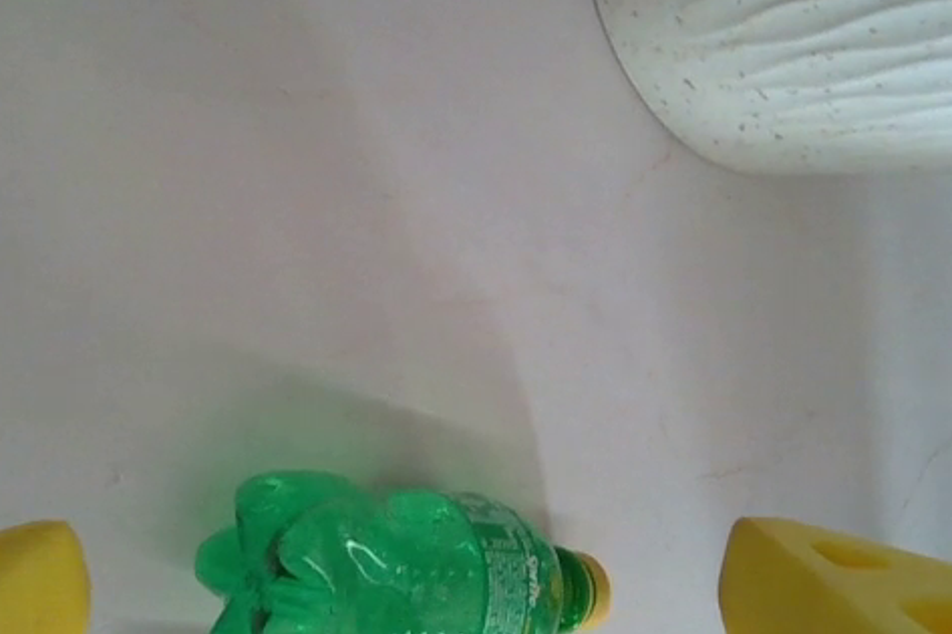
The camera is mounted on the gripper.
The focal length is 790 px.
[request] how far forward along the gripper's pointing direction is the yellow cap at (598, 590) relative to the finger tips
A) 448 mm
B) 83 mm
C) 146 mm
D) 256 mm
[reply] C
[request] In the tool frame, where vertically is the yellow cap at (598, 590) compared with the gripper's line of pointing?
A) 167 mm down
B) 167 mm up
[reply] A
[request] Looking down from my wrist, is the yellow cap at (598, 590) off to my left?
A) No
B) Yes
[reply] A
